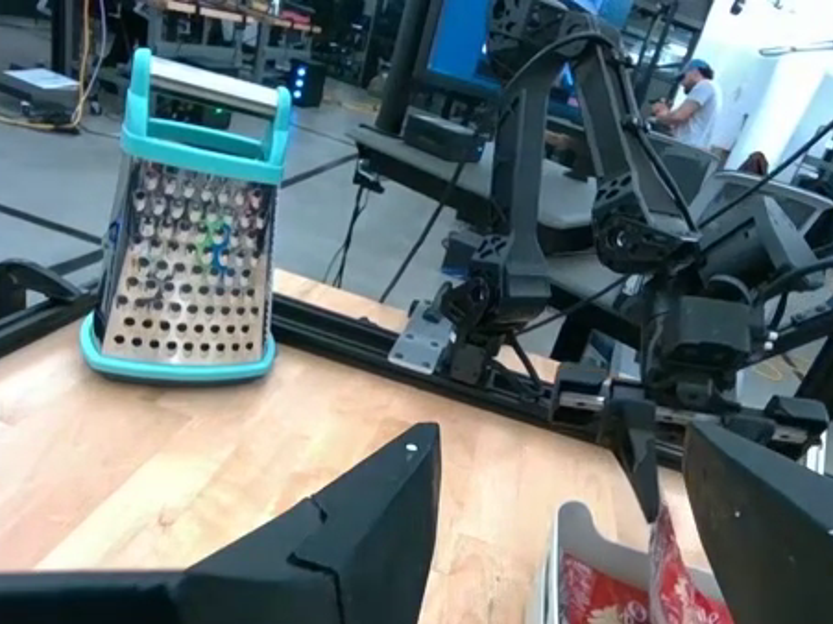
The hand-frame displacement from the fingertips to the red food packet at (604, 608) is 0.053 m to the right, 0.238 m down and 0.204 m forward.
